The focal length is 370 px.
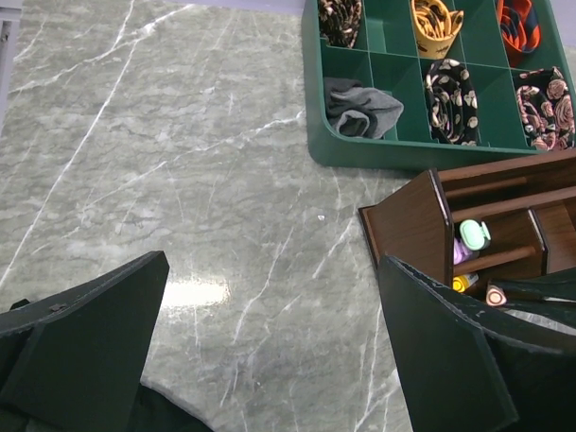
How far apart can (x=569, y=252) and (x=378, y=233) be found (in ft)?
0.597

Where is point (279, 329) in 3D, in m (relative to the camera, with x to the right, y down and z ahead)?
(-0.008, 0.113, 0.367)

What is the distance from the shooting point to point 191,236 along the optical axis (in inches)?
14.72

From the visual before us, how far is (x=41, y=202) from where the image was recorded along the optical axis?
354mm

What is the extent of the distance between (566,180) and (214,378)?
39.3cm

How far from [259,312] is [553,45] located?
46.6 centimetres

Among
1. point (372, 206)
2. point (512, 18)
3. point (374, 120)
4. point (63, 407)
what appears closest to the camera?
point (63, 407)

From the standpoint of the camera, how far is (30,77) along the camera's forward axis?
0.385 metres

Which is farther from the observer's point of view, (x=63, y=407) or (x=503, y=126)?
(x=503, y=126)

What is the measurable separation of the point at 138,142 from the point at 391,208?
0.880ft

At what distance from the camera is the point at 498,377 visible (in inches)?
2.55

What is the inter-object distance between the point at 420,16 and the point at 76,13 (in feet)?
1.327

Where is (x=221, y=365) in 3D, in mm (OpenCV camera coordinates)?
(-63, 141, 347)

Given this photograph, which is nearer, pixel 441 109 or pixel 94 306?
pixel 94 306

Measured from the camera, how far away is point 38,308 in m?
0.087

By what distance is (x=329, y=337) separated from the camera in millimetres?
374

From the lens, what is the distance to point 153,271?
0.135 metres

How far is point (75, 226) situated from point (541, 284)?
0.406 m

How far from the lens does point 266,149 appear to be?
0.417 m

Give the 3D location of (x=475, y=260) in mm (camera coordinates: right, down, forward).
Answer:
(159, 38, 313)

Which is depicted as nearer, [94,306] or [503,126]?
[94,306]

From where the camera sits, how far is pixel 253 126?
1.384 feet

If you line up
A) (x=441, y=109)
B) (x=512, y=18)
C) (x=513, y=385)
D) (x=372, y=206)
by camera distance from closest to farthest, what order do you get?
(x=513, y=385) < (x=372, y=206) < (x=441, y=109) < (x=512, y=18)
